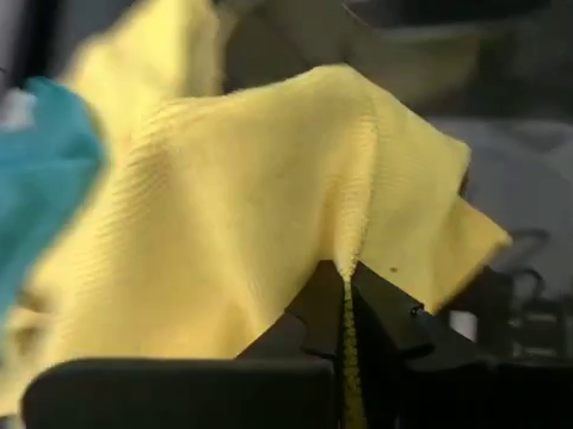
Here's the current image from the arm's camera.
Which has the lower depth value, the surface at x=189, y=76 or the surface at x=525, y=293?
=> surface at x=525, y=293
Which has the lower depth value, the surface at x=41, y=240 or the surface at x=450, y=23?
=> surface at x=450, y=23
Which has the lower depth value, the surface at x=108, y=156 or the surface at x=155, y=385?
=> surface at x=155, y=385
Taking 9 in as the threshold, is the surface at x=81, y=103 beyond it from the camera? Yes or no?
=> yes
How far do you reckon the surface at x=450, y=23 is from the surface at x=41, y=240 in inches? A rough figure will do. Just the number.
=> 11
